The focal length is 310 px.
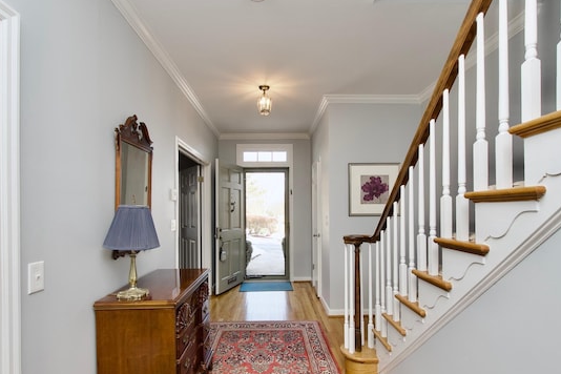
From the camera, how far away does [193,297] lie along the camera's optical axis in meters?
1.98

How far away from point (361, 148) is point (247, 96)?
151 centimetres

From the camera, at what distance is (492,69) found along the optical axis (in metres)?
2.70

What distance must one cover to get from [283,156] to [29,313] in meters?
4.58

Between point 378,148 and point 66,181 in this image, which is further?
point 378,148

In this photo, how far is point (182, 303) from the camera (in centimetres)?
169

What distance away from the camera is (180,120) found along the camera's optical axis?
313cm

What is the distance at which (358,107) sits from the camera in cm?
380

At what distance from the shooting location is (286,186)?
556 centimetres

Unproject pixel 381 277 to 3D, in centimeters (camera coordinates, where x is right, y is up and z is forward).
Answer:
(71, -64, 216)

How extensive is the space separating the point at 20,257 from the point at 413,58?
316 cm

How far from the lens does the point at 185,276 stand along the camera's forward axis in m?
2.13

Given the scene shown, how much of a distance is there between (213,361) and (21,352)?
1745 millimetres

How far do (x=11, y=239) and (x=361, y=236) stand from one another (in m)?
2.01

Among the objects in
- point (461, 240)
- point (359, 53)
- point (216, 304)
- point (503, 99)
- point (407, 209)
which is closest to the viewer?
point (503, 99)

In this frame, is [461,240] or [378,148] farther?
[378,148]

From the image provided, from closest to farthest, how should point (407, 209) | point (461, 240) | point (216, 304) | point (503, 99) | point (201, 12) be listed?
point (503, 99)
point (461, 240)
point (201, 12)
point (407, 209)
point (216, 304)

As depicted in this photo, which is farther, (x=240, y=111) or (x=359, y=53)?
(x=240, y=111)

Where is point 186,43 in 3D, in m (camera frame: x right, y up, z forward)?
(-0.76, 1.15, 2.51)

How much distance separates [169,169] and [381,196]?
2.45 meters

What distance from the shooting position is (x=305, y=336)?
3008 millimetres

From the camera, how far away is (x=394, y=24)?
2.36 meters

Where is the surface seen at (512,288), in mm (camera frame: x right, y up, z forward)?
(774, -341, 1036)
